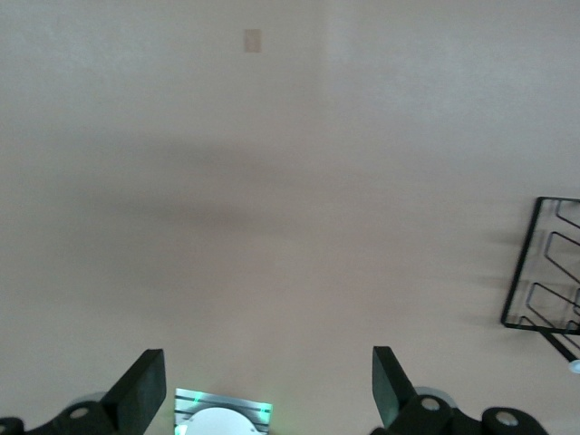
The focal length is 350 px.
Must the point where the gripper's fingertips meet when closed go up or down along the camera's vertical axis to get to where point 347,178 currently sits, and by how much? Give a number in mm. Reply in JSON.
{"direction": "up", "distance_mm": 129}

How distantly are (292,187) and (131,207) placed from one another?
271 mm

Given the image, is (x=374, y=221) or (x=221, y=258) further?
(x=221, y=258)

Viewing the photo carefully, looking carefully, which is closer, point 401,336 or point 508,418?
point 508,418

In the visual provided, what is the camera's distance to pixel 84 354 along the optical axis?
2.262 ft

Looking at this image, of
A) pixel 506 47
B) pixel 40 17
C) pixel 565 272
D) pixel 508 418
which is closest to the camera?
pixel 508 418

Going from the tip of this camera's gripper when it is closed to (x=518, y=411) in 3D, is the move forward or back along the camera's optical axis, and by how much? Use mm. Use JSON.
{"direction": "back", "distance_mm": 68}

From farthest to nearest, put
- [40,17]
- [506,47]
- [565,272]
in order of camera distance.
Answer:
1. [565,272]
2. [40,17]
3. [506,47]

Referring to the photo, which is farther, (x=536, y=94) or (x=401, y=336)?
(x=401, y=336)

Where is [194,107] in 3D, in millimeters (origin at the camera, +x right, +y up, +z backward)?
(-147, 171, -524)

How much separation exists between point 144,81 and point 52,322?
495mm

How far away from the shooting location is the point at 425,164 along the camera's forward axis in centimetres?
52.5

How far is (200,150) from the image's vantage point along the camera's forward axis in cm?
54.4

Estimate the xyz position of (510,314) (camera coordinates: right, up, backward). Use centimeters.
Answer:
(37.0, -15.9, -59.1)

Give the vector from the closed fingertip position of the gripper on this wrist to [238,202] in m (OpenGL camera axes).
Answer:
(-0.077, 0.093, -0.402)

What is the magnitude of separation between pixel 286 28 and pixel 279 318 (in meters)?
0.46

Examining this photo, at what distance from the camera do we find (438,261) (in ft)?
1.88

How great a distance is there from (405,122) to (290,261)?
0.28 m

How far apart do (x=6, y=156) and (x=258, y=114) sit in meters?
0.42

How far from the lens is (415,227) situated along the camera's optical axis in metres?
0.56

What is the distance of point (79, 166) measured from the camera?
56.7cm

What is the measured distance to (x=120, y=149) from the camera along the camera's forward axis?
21.78 inches

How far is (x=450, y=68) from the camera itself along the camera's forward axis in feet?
1.58

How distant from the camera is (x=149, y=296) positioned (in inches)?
25.02

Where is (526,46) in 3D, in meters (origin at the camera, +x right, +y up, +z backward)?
(0.313, 0.234, -0.466)

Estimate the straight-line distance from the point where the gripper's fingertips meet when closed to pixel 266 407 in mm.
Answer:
616

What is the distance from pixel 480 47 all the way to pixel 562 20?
10.0cm
